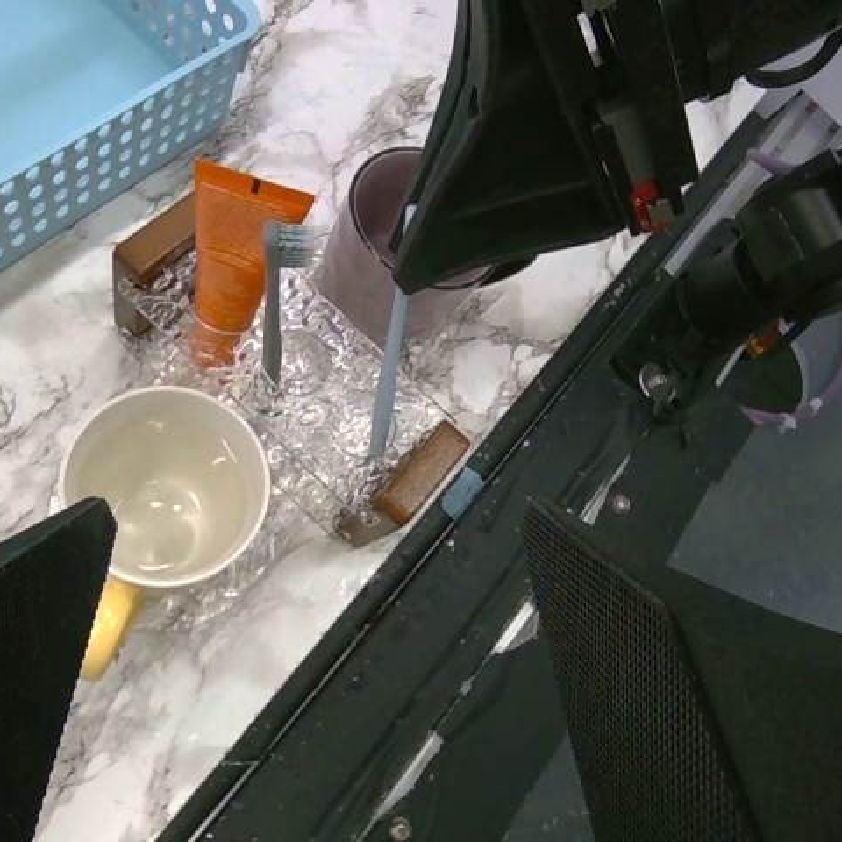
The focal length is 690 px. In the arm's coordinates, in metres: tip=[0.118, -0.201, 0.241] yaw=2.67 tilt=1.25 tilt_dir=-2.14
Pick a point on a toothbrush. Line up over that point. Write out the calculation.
Toothbrush: pixel (290, 244)
Spot straight below the gripper: (209, 617)
Offset right in the image ≈ 0.001 m
Offset up in the image ≈ 0.100 m
Image right, in the arm's axes = (cos(yaw), sin(yaw)) = (cos(2.67), sin(2.67)) = (-0.891, 0.454)
Image up, in the arm's axes = (-sin(yaw), cos(yaw)) = (-0.454, -0.891)
Move = offset right * image right + offset up * image up = 0.001 * (-0.891, 0.454) + 0.100 * (-0.454, -0.891) = (-0.046, -0.089) m
Target = tip + move = (0.118, -0.201) + (-0.046, -0.089) = (0.072, -0.290) m
Distance to move = sqrt((-0.046)^2 + (-0.089)^2) = 0.100 m
Lined up already (within 0.02 m)? 0.100 >= 0.02, so no
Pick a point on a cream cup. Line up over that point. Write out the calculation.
Cream cup: pixel (176, 463)
Spot straight below the gripper: (209, 617)
Offset right in the image ≈ -0.026 m
Offset up in the image ≈ 0.070 m
Image right, in the arm's axes = (cos(yaw), sin(yaw)) = (cos(2.67), sin(2.67)) = (-0.891, 0.454)
Image up, in the arm's axes = (-sin(yaw), cos(yaw)) = (-0.454, -0.891)
Move = offset right * image right + offset up * image up = -0.026 * (-0.891, 0.454) + 0.070 * (-0.454, -0.891) = (-0.009, -0.074) m
Target = tip + move = (0.118, -0.201) + (-0.009, -0.074) = (0.109, -0.275) m
Distance to move = sqrt((-0.009)^2 + (-0.074)^2) = 0.075 m
Lined up already (within 0.02 m)? 0.075 >= 0.02, so no
